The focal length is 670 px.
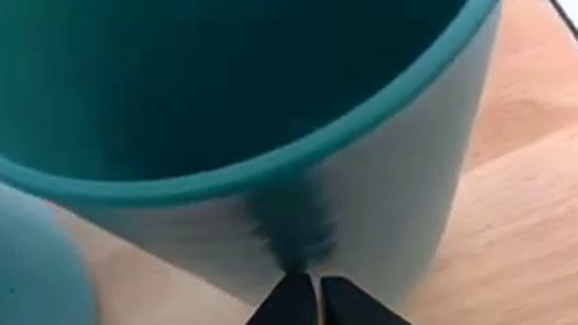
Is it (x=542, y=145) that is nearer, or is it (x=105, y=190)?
(x=105, y=190)

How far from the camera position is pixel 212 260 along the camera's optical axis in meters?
0.095

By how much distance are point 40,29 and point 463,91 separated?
0.254ft

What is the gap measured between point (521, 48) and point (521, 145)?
3.2 cm

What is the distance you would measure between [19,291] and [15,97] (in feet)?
0.206

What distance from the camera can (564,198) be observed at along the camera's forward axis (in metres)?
0.180

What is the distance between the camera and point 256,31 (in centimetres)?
15.5

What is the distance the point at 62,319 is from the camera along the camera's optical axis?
0.176 metres

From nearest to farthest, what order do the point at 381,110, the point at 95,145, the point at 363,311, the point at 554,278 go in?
the point at 381,110, the point at 363,311, the point at 95,145, the point at 554,278

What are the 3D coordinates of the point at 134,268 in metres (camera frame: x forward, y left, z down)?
(0.205, 0.048, 0.033)

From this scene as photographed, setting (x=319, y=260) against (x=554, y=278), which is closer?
(x=319, y=260)

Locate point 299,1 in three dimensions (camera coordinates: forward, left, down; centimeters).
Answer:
(15.0, -0.2, -3.6)

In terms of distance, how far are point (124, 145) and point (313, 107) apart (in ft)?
0.185

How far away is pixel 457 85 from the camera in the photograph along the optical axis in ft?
0.253

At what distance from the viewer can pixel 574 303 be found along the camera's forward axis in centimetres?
16.9

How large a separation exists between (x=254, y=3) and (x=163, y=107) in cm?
3.1

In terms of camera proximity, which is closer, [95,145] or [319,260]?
[319,260]

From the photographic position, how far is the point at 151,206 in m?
0.071

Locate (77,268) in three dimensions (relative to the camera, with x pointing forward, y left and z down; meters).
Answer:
(0.198, 0.064, 0.032)

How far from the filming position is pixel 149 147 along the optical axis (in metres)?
0.149

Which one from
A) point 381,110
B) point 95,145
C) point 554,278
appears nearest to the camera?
point 381,110

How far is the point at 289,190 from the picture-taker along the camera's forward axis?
0.073m

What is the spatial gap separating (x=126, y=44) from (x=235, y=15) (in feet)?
0.086
